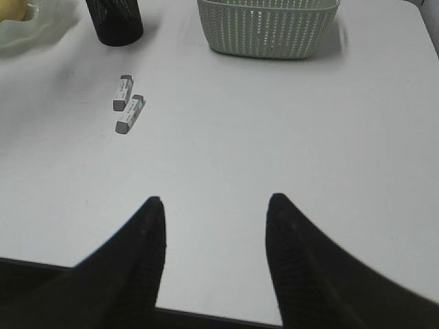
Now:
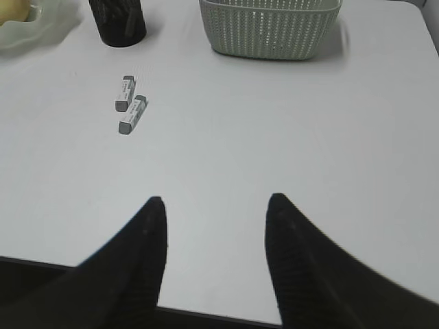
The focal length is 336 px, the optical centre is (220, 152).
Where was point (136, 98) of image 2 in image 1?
[133, 97]
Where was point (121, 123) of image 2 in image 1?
[118, 122]
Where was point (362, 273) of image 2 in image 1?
on the gripper
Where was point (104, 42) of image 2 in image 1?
[101, 41]
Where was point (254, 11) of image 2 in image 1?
[252, 10]
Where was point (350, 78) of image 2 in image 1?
[349, 77]
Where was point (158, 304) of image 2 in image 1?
[157, 304]
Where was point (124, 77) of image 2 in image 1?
[122, 77]
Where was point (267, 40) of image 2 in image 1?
[265, 39]
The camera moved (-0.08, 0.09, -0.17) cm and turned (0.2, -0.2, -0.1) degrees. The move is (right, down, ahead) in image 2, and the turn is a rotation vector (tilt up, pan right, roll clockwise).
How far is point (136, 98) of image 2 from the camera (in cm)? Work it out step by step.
In image 1: (133, 97)
Lens distortion: small
With the camera's turn undone = (133, 97) rotated by (-0.2, 0.2, 0.1) degrees = (134, 98)
Shift in x = 134 - 136 = -2 px, too small to triangulate
Depth by eye: about 44.9 cm
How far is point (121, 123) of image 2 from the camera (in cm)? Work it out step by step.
In image 1: (118, 122)
Lens distortion: small
With the camera's turn undone = (118, 122) rotated by (-0.2, 0.2, 0.1) degrees = (119, 123)
Shift in x = 119 - 121 = -2 px, too small to triangulate
Depth by eye: about 42.1 cm
